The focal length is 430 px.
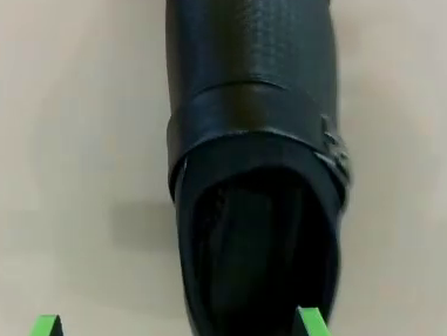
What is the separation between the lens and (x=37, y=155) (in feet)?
0.788

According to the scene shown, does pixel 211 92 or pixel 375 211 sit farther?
pixel 375 211

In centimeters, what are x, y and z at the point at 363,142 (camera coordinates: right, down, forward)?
(8.4, -1.6, 24.7)

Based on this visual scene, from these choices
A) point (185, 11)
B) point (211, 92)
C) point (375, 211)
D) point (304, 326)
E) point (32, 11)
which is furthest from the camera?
point (375, 211)

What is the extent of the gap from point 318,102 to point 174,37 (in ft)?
0.232

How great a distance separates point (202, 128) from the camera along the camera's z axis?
6.10 inches

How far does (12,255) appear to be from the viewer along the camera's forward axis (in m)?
0.252

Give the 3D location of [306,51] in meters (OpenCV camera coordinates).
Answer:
(0.037, -0.051, 0.181)

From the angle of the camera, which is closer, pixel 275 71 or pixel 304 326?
pixel 304 326

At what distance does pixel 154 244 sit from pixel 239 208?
0.350 ft

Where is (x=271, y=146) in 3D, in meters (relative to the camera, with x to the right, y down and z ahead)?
(0.017, -0.008, 0.147)

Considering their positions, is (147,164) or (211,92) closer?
(211,92)

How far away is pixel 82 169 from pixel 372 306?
210 mm

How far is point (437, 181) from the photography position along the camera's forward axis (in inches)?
10.01

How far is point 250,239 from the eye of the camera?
168mm

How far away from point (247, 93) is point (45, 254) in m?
0.176

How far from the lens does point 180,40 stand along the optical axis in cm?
18.3

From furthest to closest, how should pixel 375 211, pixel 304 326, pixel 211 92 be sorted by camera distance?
1. pixel 375 211
2. pixel 211 92
3. pixel 304 326

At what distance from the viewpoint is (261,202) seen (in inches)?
6.44

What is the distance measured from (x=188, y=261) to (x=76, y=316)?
0.141 metres

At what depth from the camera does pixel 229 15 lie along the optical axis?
17.6 centimetres

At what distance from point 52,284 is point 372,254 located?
8.28 inches

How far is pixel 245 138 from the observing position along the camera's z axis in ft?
0.484
